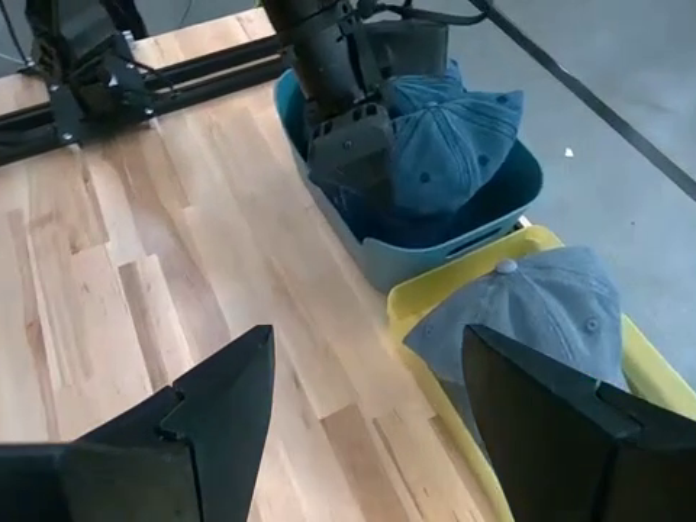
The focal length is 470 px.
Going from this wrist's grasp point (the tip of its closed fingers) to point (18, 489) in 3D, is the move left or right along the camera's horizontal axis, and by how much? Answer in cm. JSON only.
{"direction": "left", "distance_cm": 3.1}

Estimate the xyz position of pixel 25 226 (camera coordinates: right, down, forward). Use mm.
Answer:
(-383, -40, 540)

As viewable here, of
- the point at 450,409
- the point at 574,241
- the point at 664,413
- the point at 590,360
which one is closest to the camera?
the point at 664,413

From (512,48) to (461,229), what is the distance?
2.035m

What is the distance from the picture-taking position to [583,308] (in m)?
0.348

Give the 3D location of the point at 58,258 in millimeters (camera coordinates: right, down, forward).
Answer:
(-328, -2, 518)

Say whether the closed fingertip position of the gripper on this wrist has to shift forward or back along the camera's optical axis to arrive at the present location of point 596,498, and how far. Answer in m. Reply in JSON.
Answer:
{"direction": "back", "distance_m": 0.046}

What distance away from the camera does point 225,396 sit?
0.068 meters

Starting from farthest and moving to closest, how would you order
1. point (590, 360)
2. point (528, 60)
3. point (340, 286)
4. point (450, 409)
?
point (528, 60) → point (340, 286) → point (450, 409) → point (590, 360)

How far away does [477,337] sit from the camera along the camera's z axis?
0.098 metres

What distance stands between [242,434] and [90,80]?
63.1 cm

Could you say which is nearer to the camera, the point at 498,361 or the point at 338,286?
the point at 498,361

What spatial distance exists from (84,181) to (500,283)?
51.2 cm

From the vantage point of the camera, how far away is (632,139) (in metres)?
1.829

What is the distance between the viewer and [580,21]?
2.267m

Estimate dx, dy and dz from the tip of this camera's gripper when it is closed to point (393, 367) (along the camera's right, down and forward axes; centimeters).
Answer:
(3.8, 8.6, 35.1)

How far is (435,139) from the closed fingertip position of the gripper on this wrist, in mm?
243

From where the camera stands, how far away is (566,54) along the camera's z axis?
2.123m

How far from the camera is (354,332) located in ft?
1.573

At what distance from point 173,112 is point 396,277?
41.6 cm

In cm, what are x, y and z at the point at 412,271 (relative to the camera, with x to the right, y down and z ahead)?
(5.9, 1.0, 43.3)

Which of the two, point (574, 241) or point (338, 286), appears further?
point (574, 241)

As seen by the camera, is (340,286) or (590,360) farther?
(340,286)

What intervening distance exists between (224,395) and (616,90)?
2353 mm

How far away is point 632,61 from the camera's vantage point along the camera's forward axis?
82.69 inches

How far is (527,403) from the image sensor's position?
79 mm

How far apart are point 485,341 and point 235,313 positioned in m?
0.420
